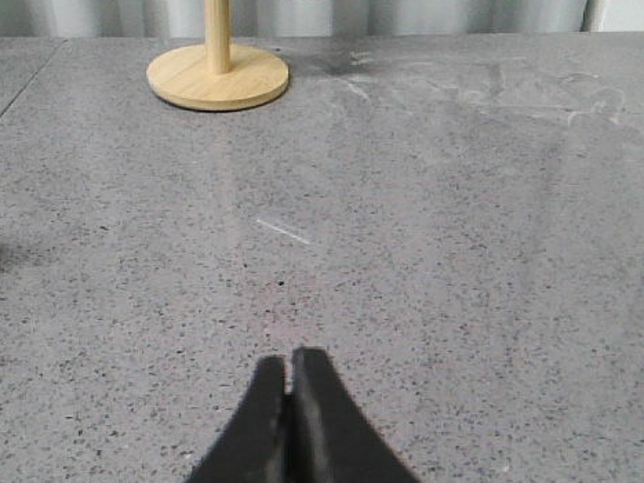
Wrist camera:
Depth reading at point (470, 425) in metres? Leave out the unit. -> 0.304
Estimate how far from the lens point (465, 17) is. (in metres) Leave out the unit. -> 0.749
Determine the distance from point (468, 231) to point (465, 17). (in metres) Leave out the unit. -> 0.406
